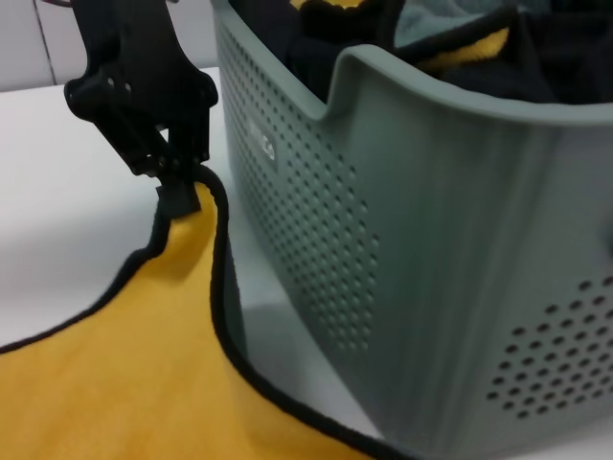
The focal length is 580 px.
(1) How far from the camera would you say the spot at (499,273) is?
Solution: approx. 7.8 in
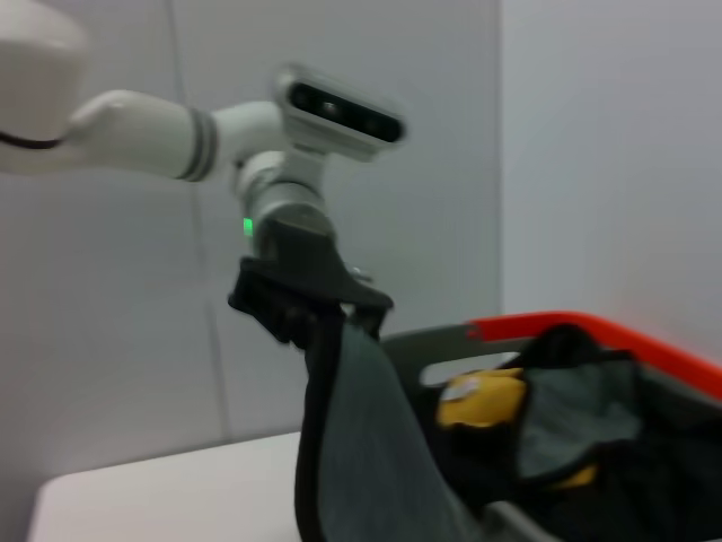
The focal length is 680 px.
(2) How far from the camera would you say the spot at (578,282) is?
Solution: approx. 30.4 in
